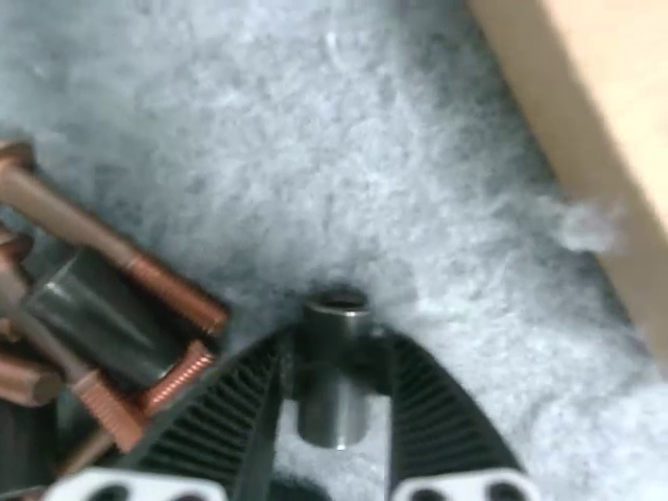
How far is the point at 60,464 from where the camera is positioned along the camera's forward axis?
12.4 cm

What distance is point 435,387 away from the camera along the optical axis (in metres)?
0.098

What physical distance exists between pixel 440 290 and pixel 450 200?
0.074 ft

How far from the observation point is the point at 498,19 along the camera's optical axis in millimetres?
92

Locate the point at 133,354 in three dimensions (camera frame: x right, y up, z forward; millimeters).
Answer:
(-50, -24, 110)

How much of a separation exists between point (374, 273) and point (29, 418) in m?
0.094

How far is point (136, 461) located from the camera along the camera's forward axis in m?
0.077

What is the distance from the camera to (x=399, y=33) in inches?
4.32

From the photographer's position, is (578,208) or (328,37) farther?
(328,37)

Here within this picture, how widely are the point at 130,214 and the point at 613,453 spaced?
0.457ft

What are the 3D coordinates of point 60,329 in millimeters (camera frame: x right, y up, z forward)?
(-64, -18, 106)

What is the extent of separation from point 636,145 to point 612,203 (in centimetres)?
1.5

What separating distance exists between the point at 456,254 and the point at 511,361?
0.102ft

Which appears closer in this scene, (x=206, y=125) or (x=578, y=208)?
(x=578, y=208)

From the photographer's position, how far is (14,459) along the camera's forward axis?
0.114m

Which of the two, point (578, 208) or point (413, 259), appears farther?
point (413, 259)

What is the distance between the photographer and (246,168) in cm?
11.9

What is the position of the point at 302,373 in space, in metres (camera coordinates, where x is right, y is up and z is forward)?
(-0.010, -0.029, 0.112)

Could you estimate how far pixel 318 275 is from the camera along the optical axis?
0.122 metres

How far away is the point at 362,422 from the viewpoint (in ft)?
0.371
